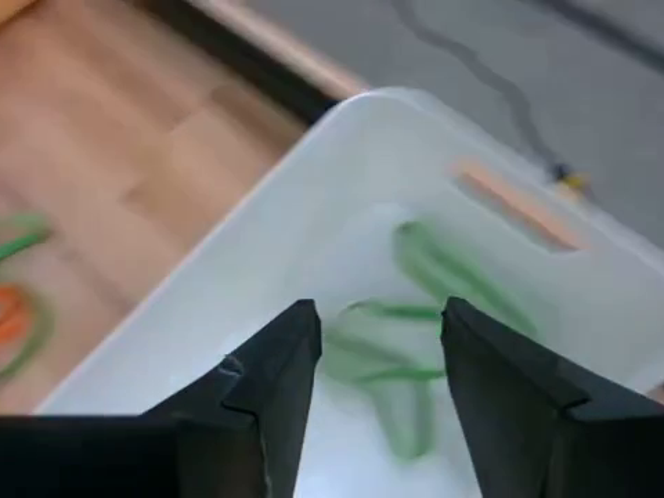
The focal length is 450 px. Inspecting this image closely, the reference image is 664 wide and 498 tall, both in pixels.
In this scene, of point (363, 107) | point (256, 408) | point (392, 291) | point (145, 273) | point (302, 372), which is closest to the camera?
point (256, 408)

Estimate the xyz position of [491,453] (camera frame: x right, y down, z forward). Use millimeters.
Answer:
(29, 37, 80)

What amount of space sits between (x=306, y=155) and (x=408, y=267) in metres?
0.09

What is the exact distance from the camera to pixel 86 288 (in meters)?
0.24

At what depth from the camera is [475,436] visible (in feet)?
0.28

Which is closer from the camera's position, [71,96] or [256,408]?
[256,408]

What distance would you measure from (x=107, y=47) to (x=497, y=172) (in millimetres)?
257

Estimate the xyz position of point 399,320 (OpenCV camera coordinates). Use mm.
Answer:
(32, 33, 211)

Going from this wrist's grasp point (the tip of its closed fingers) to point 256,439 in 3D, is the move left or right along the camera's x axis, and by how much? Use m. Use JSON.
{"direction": "left", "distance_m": 0.023}

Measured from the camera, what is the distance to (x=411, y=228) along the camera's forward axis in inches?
8.76

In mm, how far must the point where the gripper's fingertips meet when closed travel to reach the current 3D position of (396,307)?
105

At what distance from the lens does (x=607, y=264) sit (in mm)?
149

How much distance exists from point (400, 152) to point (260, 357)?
4.89 inches

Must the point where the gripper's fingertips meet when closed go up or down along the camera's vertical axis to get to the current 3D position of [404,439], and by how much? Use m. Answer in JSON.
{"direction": "down", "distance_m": 0.064}

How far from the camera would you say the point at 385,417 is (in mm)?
197

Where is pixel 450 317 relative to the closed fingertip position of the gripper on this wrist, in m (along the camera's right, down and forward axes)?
(0.012, -0.003, -0.011)

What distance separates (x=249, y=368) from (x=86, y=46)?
0.30 metres

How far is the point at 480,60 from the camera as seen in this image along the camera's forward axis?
82.3 cm

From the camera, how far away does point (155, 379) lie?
177 mm

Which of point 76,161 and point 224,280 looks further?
point 76,161

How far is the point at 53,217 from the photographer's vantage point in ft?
0.82

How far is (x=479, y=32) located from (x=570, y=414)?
0.94m

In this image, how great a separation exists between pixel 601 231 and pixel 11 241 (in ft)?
0.92

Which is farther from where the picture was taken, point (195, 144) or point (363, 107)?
point (195, 144)

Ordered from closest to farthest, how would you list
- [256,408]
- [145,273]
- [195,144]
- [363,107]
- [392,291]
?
[256,408]
[363,107]
[392,291]
[145,273]
[195,144]

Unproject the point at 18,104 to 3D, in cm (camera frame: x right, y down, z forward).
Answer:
(-19.0, -8.8, 27.8)

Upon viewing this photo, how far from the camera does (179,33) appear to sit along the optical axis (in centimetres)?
28.4
